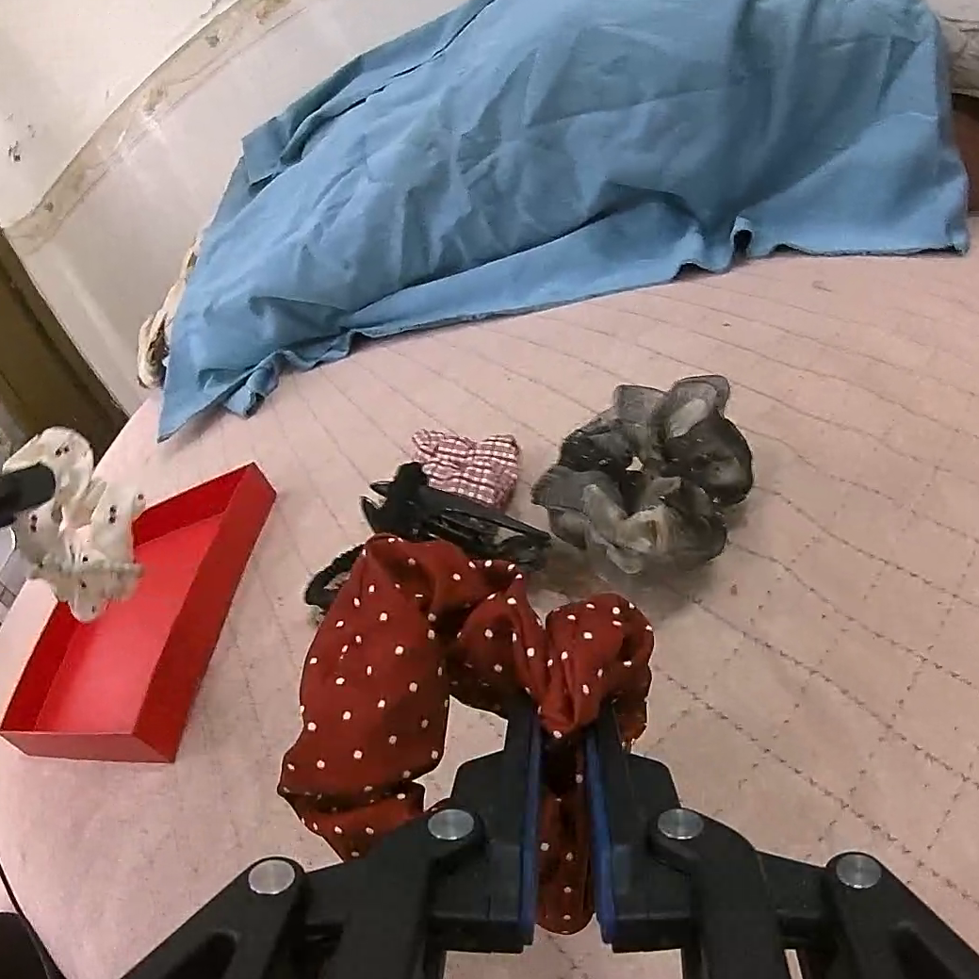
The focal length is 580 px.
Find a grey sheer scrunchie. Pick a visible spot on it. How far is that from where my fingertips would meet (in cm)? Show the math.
Where the fingertips would meet: at (558, 718), depth ≈ 12.9 cm
Grey sheer scrunchie: at (646, 475), depth ≈ 24.3 cm
Forward = object depth − fingertip depth = 24.3 − 12.9 = 11.4 cm
Right of the fingertips ≈ 3.9 cm
Down from the fingertips ≈ -7.2 cm
Total distance = √(forward² + right² + down²) = √(11.4² + 3.9² + (-7.2)²) = 14.0 cm
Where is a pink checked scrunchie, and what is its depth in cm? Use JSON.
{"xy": [468, 461], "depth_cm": 31.3}
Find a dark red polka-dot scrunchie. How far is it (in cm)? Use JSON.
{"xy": [393, 663], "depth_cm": 11.3}
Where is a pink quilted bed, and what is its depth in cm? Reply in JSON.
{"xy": [938, 616], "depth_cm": 18.9}
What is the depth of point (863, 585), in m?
0.21
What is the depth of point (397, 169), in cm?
47.3
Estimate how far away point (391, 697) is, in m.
0.11
